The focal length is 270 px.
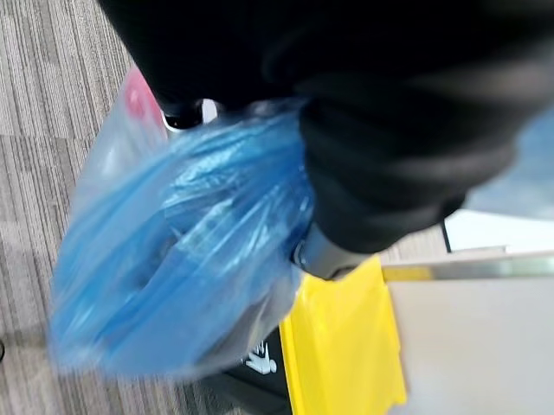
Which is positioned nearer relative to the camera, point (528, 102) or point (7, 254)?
point (528, 102)

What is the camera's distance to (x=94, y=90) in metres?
0.573

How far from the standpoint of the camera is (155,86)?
0.268 feet

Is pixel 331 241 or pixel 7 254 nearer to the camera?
pixel 331 241

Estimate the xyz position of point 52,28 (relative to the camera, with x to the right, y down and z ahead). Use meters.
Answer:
(-0.465, -0.394, 0.539)

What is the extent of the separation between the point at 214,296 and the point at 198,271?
0.013m

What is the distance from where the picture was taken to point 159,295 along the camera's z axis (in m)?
0.102

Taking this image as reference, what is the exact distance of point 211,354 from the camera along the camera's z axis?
0.383ft

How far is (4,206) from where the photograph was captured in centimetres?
45.1

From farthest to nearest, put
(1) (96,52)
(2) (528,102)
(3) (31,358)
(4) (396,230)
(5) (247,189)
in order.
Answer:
1. (1) (96,52)
2. (3) (31,358)
3. (5) (247,189)
4. (4) (396,230)
5. (2) (528,102)

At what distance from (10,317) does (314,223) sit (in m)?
0.589

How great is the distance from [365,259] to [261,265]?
4.0cm

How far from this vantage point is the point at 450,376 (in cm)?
54.5

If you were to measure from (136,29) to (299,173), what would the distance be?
59 millimetres

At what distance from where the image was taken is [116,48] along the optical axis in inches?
24.32

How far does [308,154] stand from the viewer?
72mm

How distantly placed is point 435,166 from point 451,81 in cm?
1.6

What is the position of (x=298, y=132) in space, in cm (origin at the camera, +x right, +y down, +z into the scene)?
(0.5, -2.8, 8.4)

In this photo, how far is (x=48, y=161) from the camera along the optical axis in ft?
1.644

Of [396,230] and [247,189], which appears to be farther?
[247,189]

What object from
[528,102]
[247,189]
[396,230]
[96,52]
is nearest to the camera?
[528,102]

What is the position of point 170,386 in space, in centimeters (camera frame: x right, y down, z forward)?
(-23.9, 34.9, 58.1)

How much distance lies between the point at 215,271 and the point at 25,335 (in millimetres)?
555
